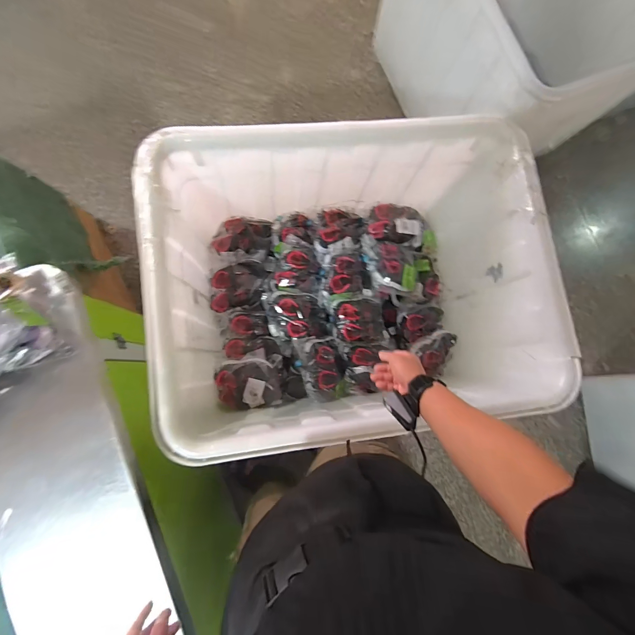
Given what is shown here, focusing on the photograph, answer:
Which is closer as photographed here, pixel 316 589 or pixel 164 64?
pixel 316 589

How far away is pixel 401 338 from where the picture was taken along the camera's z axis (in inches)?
48.99

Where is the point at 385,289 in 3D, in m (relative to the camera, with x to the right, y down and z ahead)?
(0.246, -0.100, 1.217)

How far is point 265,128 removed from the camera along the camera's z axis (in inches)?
31.91

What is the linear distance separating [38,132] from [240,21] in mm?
1025

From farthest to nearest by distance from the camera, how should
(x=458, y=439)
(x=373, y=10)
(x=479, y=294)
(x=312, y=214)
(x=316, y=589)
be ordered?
(x=373, y=10) → (x=312, y=214) → (x=479, y=294) → (x=458, y=439) → (x=316, y=589)

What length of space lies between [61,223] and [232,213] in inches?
19.65

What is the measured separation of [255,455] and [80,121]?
1.580 m

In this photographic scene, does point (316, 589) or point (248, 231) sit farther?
point (248, 231)

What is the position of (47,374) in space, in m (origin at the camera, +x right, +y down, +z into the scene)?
(-0.520, 0.110, 0.654)

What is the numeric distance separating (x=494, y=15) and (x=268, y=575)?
1.423 m

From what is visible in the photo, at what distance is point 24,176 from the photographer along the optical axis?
3.259ft

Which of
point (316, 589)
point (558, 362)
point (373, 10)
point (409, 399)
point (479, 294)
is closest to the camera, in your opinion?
point (316, 589)

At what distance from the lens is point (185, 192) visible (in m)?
0.921

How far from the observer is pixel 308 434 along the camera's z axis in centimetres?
73.7

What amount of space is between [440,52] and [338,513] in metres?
1.494

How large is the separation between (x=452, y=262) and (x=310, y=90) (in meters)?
0.996

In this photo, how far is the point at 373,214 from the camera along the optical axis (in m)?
1.147

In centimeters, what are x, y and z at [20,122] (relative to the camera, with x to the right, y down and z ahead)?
(-124.8, -81.8, 142.3)

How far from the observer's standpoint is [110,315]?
2.765 ft

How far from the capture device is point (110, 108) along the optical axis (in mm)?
1431

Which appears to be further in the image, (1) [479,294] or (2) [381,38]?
(2) [381,38]

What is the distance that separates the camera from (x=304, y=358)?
1044 millimetres
